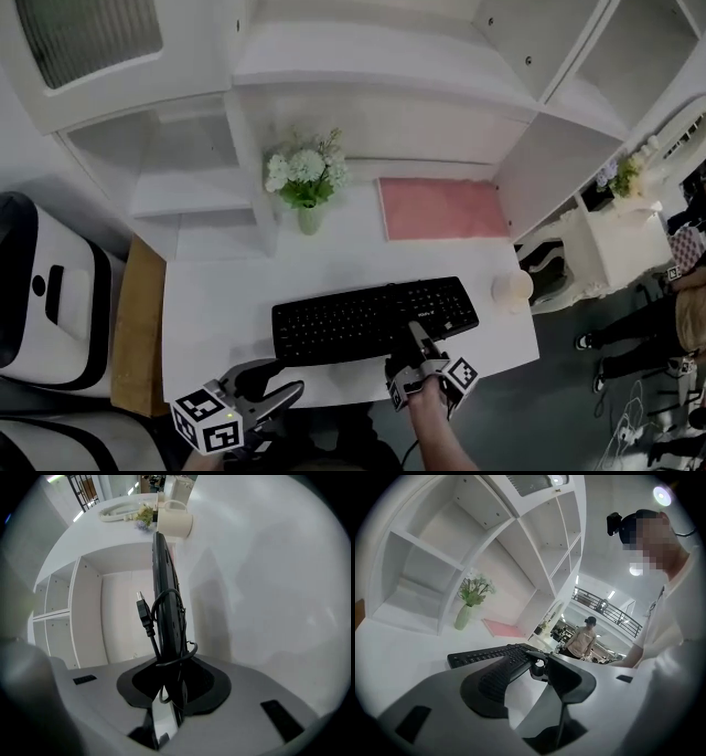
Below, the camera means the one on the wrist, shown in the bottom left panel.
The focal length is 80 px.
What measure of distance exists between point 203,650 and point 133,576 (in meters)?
0.578

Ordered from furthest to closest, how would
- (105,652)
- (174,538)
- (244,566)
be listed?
(105,652)
(174,538)
(244,566)

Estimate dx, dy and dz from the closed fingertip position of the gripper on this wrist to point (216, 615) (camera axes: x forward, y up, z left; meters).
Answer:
(0.027, 0.050, -0.076)

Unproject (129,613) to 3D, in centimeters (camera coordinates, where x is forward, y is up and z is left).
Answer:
(48.5, 0.2, 29.9)

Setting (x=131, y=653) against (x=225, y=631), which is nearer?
(x=225, y=631)

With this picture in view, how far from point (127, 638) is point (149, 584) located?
1.228 feet

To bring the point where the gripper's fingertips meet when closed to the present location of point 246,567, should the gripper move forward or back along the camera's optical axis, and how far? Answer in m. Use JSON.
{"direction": "back", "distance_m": 0.035}

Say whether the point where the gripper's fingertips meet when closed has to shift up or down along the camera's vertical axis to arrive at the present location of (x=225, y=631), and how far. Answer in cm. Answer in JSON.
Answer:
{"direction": "up", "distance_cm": 2.5}

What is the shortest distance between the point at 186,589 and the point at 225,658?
219 mm

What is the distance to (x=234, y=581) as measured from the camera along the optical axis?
92 millimetres

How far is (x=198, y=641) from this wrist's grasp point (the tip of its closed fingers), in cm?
12.2

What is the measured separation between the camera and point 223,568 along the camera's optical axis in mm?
106

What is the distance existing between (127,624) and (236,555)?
0.574 m

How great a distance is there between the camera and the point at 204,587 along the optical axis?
163 mm

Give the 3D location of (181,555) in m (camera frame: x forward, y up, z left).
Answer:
(0.266, 0.208, -0.017)

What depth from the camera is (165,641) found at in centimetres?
8.2

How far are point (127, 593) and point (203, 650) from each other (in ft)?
1.745

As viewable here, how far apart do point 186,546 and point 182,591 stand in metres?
0.155

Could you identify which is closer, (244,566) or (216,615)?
(244,566)

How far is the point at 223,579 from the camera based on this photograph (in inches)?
4.28

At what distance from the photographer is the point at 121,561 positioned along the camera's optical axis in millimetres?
378

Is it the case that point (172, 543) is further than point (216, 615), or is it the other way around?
point (172, 543)

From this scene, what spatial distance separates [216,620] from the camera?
13.5cm

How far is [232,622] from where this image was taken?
102 mm

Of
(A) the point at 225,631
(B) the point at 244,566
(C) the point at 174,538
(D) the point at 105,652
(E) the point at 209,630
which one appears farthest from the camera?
(D) the point at 105,652

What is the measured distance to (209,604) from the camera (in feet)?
0.502

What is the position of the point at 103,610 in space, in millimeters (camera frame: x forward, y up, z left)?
(453, 17, 495)
